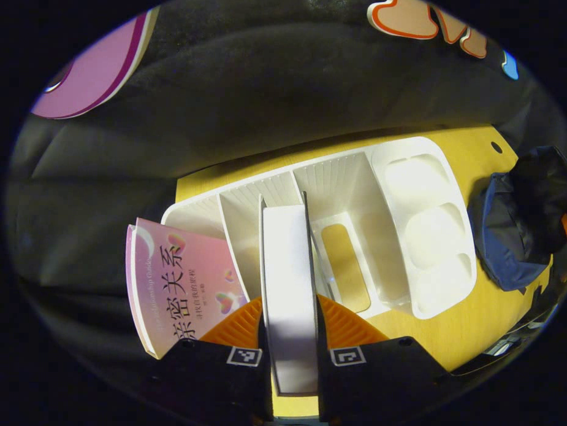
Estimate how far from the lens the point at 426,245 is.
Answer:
17.6 centimeters
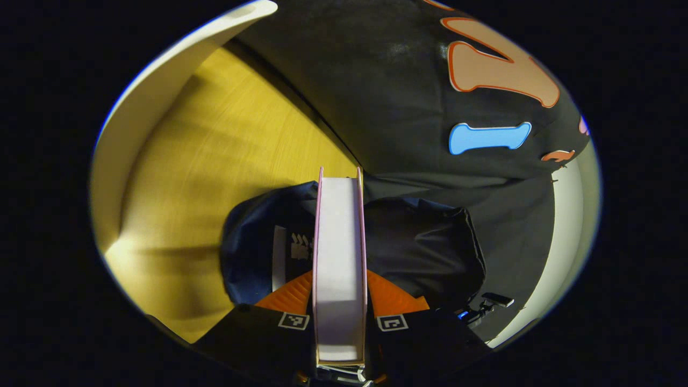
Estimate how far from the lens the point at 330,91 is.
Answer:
29.5 centimeters
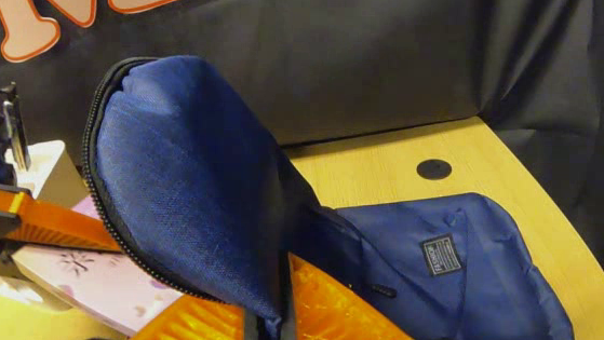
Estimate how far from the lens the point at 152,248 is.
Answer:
9.8 centimeters
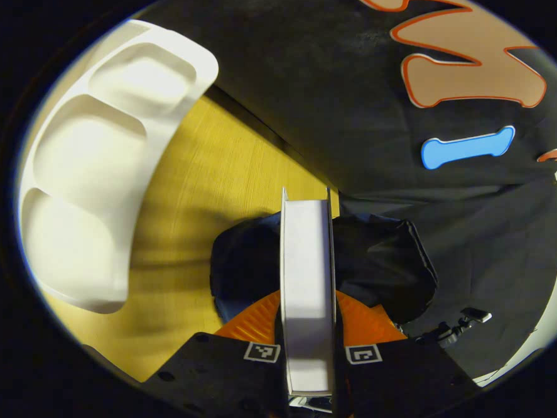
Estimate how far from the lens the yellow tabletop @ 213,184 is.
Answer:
33.4 centimeters
